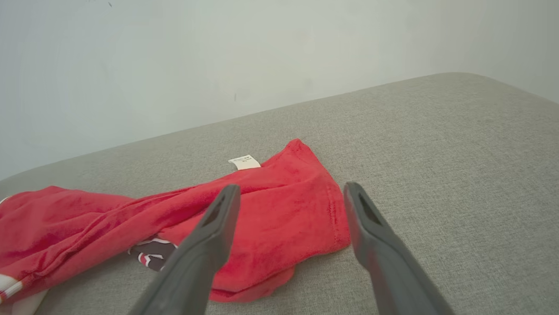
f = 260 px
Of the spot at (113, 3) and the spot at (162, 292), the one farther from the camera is the spot at (113, 3).
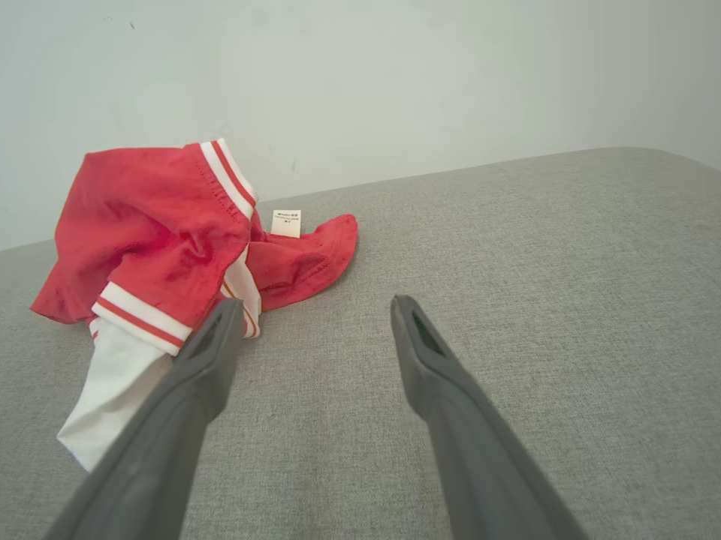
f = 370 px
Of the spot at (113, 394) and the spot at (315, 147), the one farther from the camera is the spot at (315, 147).
